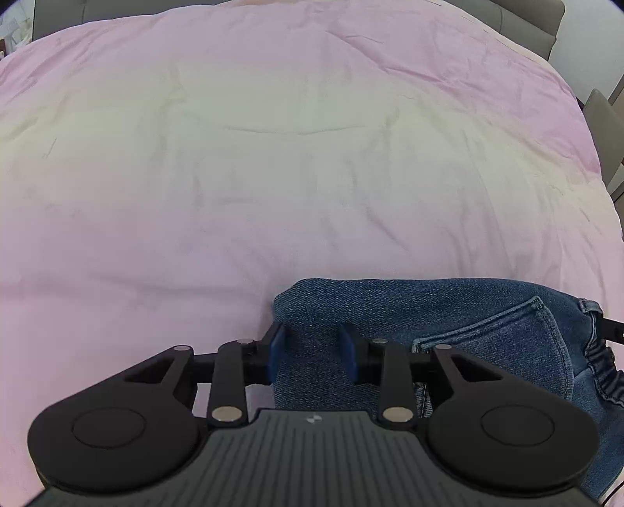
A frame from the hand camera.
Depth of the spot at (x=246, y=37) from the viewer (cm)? 33.2
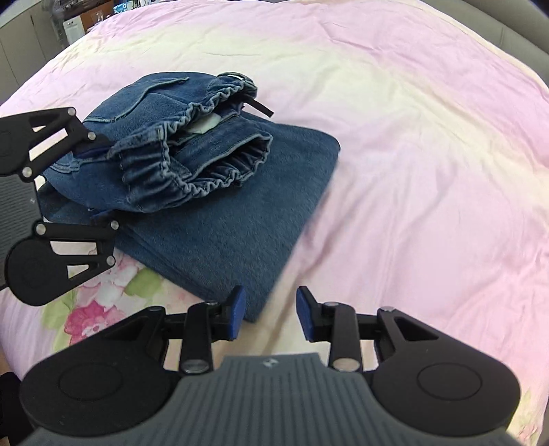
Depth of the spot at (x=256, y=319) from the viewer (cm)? 19.1
